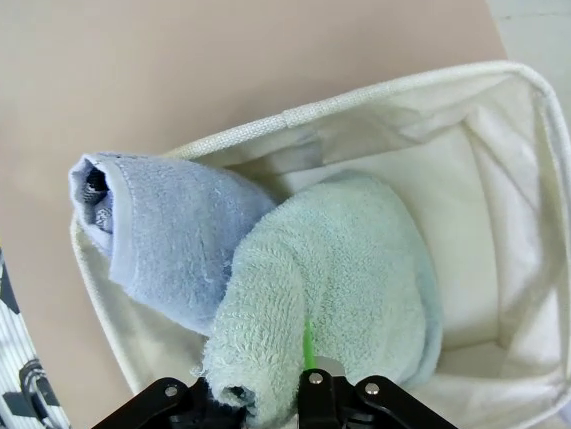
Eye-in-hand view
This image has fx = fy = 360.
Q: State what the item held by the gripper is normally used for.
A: It is normally used for drying or wiping things.
Q: Looking at this photo, is the lavender-blue towel near (167, 239) farther from the camera than the green towel near (356, 274)? Write 1 for yes and 0 for no.
A: 0
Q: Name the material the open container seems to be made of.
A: Woven fabric
Q: Depth reading at pixel (563, 247)? Use metres. Digits only.
A: 0.181
Q: Distance, pixel (563, 247) to the green towel near (356, 274)? Use metres. Digits only.
A: 0.147
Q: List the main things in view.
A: Two towels, a fabric bin, a gripper, a tabletop
Q: Which is nearer in depth, pixel (28, 230) or pixel (250, 21)?
A: pixel (250, 21)
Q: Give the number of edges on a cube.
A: 12 edges
